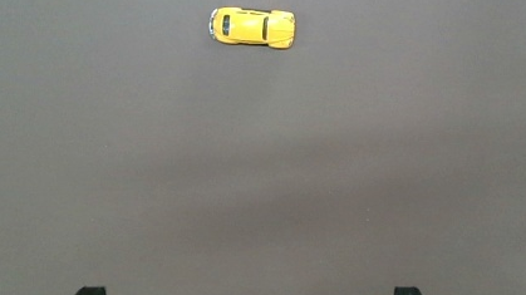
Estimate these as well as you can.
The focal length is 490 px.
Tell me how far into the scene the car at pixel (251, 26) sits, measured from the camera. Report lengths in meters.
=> around 0.623 m
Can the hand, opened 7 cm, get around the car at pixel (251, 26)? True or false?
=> true
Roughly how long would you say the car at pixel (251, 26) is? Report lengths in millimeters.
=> around 110 mm
